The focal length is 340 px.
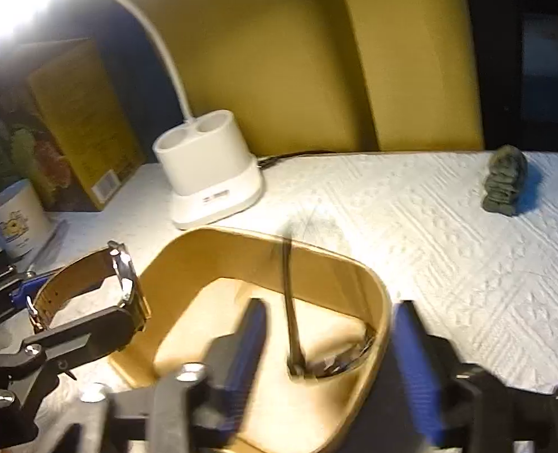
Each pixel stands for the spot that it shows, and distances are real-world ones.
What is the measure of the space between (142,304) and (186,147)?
21.7cm

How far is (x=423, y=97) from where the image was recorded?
27.1 centimetres

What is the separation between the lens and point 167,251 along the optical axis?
0.239m

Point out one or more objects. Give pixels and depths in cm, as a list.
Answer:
- tan tray (357, 285): 18.0 cm

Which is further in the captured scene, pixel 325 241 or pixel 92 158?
pixel 92 158

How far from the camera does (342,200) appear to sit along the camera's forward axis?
30.3 cm

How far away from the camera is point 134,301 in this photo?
146mm

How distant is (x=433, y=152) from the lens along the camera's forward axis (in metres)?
0.311

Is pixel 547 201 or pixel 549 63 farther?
pixel 549 63

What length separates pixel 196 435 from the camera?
0.210ft

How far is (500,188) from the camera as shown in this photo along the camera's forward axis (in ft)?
0.715

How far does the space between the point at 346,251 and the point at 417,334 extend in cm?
16.8

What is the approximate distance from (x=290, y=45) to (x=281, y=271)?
21.5 centimetres

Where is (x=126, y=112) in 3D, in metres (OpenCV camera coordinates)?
(-0.233, -0.165, 0.456)

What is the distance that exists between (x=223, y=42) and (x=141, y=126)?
229mm

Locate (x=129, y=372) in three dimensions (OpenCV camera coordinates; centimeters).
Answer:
(-9.3, 8.7, 17.9)

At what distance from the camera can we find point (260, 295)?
0.242 meters
